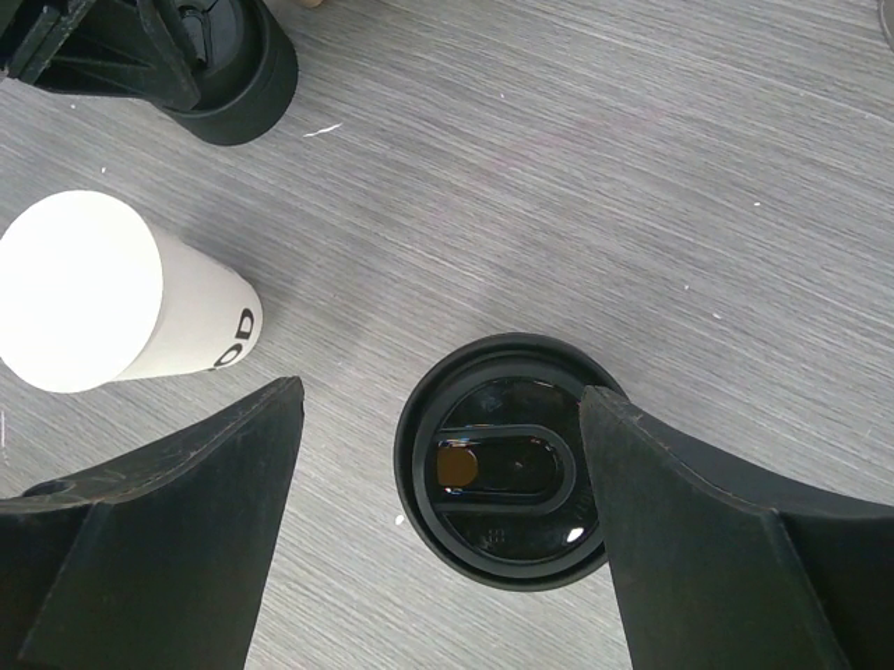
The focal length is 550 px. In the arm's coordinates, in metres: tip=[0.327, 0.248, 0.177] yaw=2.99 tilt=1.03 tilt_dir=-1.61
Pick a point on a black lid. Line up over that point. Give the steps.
Black lid: at (495, 489)
Where the gripper would land: (458, 403)
Error right in the picture ≈ 0.011 m
Error up in the picture ≈ -0.028 m
Picture right, in the arm's axes = (cos(yaw), sin(yaw)) = (cos(2.99), sin(2.99)) = (-0.989, 0.151)
Picture up, in the arm's axes = (-sin(yaw), cos(yaw)) = (-0.151, -0.989)
Move = error right × picture right + error up × picture up = 0.011 × (-0.989, 0.151) + (-0.028) × (-0.151, -0.989) = (-0.007, 0.029) m
Target = tip + move = (0.327, 0.248) + (-0.007, 0.029) = (0.320, 0.277) m
Length of the move = √((-0.007)² + 0.029²) = 0.030 m
Lined up before moving (within 0.02 m)? 0.030 ≥ 0.02, so no
